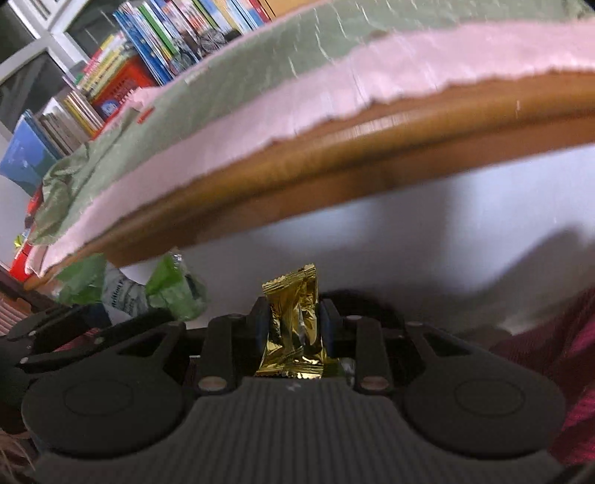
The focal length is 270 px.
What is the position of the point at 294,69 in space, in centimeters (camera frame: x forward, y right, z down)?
(19.6, 0.0, -13.6)

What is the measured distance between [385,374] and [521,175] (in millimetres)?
234

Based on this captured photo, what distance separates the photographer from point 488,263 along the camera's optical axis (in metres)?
0.30

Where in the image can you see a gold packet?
(293, 324)

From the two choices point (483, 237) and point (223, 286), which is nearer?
point (483, 237)

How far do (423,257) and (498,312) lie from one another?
333 mm

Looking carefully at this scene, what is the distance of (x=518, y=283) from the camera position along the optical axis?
1.134ft

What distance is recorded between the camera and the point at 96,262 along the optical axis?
15.2 cm

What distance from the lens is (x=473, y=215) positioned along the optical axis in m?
0.23

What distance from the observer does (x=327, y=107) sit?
0.14m

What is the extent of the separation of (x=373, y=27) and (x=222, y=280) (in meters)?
0.34

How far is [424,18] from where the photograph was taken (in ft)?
0.54

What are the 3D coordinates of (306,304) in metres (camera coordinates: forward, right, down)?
(0.125, 0.006, 0.031)

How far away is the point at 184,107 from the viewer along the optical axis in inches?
11.49

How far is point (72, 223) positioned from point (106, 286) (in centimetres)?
26.4

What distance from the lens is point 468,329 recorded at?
49.3cm

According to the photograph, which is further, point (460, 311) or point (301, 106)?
point (460, 311)
